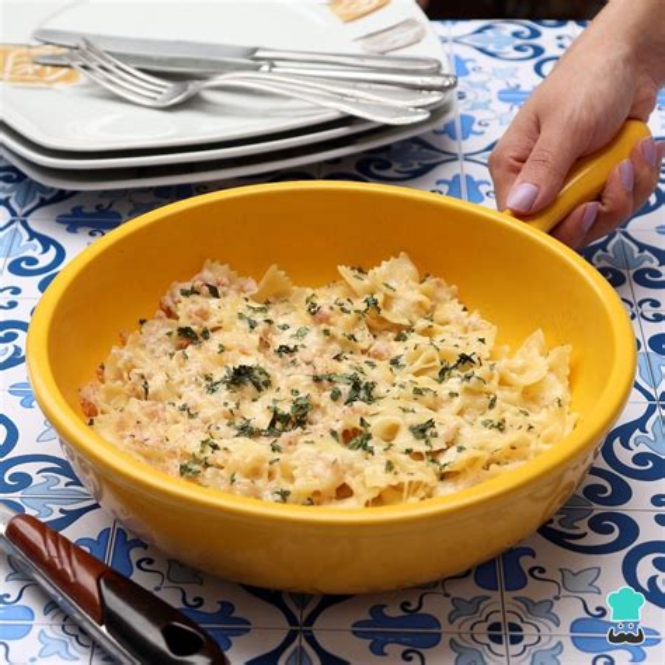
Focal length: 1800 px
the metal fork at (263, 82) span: 0.189 m
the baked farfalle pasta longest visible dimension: 0.199 m
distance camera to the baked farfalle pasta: 0.735 m
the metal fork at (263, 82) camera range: 0.934 m
